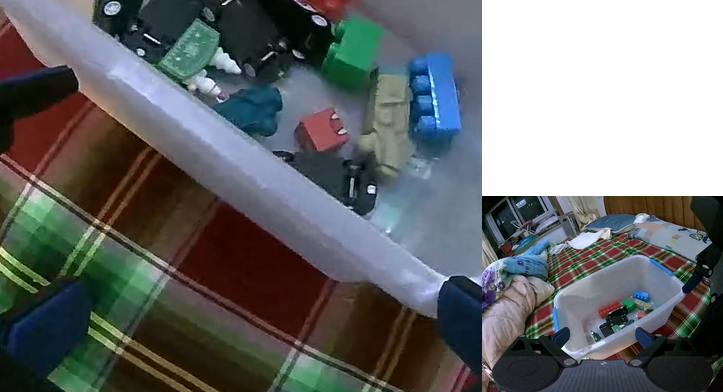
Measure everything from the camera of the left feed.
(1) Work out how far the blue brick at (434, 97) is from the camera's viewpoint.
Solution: 28.0 centimeters
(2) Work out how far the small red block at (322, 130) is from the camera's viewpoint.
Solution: 27.5 centimeters
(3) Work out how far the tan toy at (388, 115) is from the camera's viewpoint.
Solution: 28.1 centimeters
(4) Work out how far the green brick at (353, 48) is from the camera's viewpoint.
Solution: 27.7 centimeters
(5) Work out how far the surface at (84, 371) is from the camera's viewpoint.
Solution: 25.5 centimeters
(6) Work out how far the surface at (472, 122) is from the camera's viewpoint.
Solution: 27.7 centimeters
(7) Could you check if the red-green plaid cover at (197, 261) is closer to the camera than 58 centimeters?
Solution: yep
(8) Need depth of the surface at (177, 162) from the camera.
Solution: 27.0 centimeters
